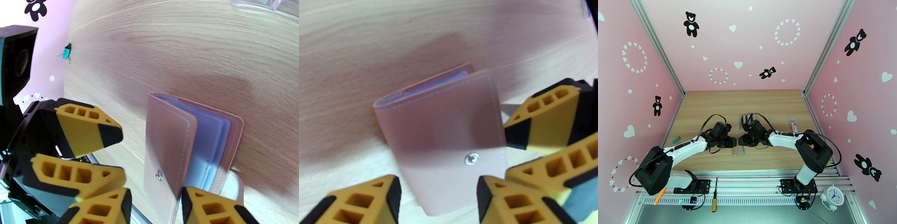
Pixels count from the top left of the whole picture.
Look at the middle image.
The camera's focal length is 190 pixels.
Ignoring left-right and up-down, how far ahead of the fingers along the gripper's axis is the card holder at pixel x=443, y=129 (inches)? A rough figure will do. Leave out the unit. 1
